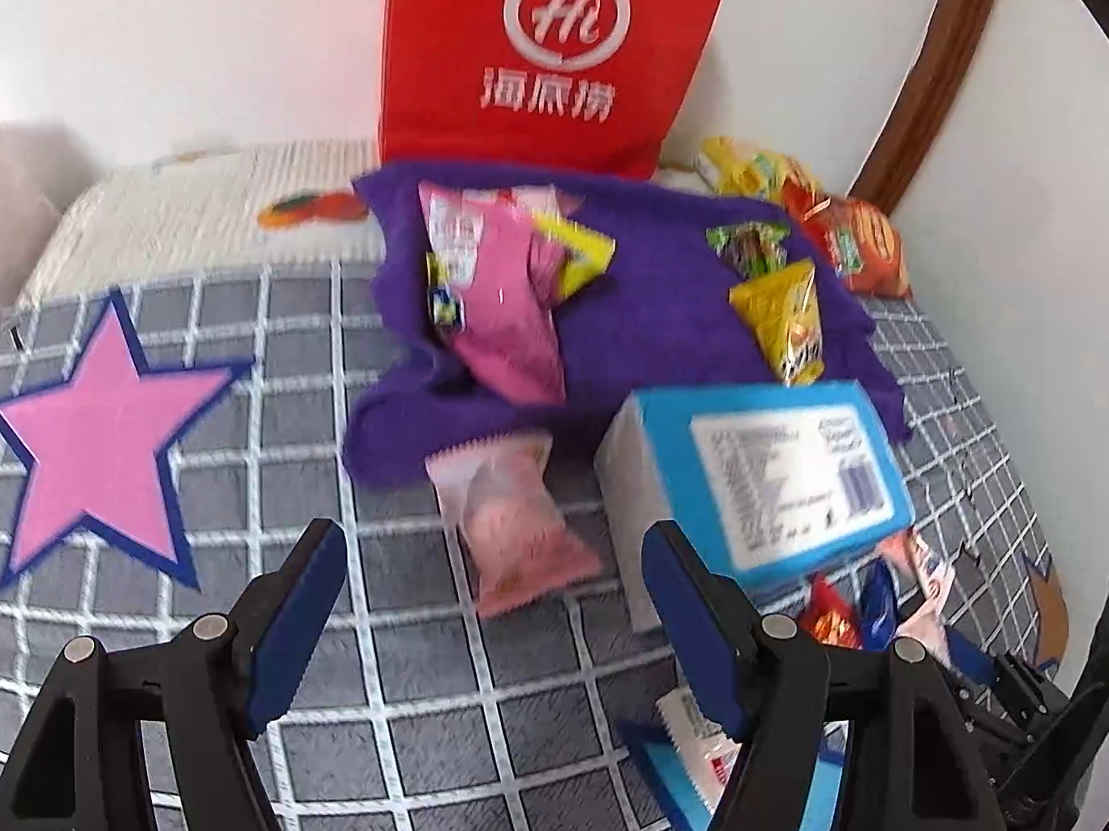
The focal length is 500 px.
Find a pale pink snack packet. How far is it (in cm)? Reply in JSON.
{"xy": [511, 516], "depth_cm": 18.7}
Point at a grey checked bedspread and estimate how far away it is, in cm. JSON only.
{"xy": [423, 725], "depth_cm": 15.4}
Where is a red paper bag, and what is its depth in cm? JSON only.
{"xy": [552, 18], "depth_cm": 24.5}
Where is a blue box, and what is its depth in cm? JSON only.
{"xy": [769, 468], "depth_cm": 17.8}
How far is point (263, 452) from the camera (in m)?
0.208
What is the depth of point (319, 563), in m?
0.095
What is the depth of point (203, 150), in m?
0.355
